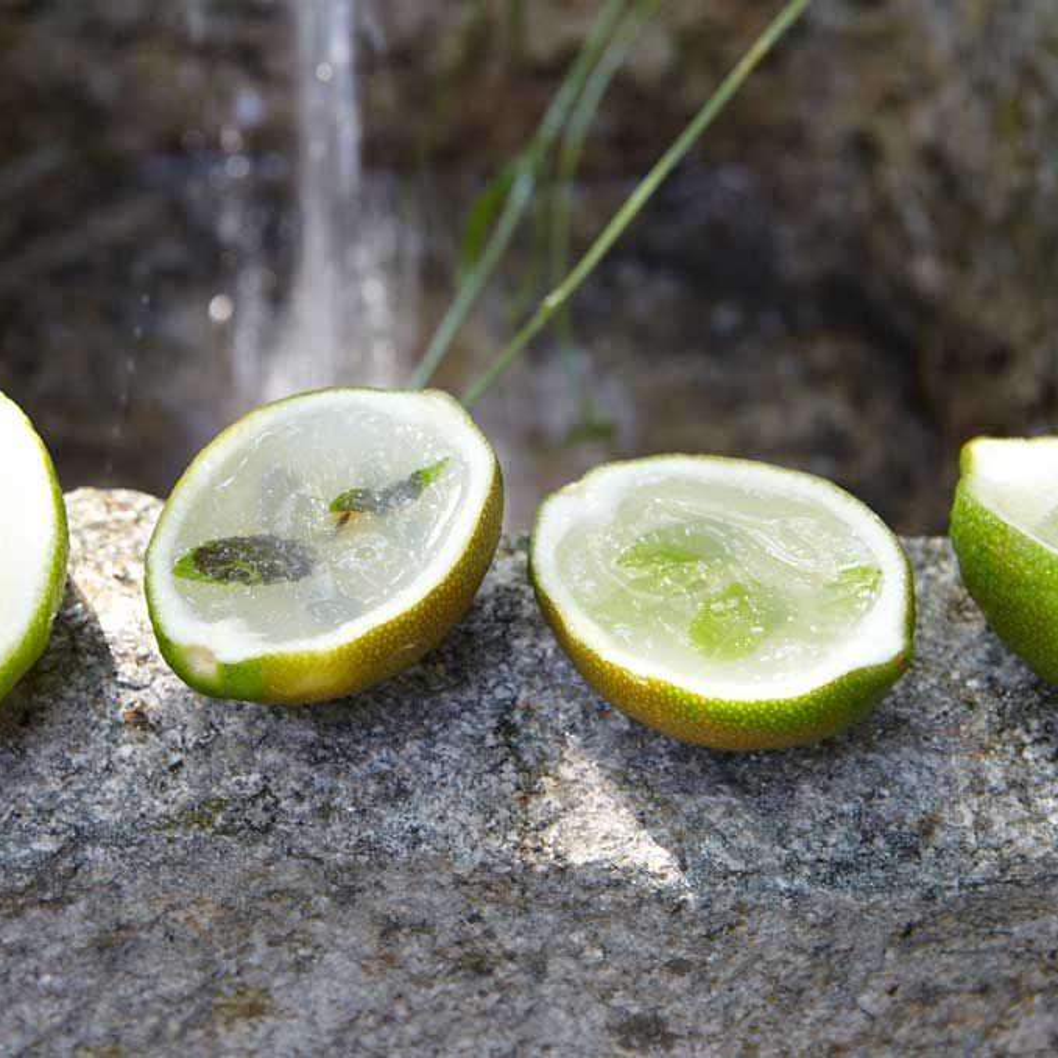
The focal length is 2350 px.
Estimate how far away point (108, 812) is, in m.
0.352
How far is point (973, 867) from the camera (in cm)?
34.9
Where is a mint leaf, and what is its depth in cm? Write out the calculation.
Pixel: (246, 560)
Opposite edges: (173, 563), (313, 558)
Size in the image = √((313 − 173)² + (563 − 558)²) = 140 px
Actual size ≈ 2.1 cm
Distance from the camera = focal length × actual size ÷ size in the image = 2350 × 2.1 ÷ 140 = 35.2 cm
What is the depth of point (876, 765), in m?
0.361
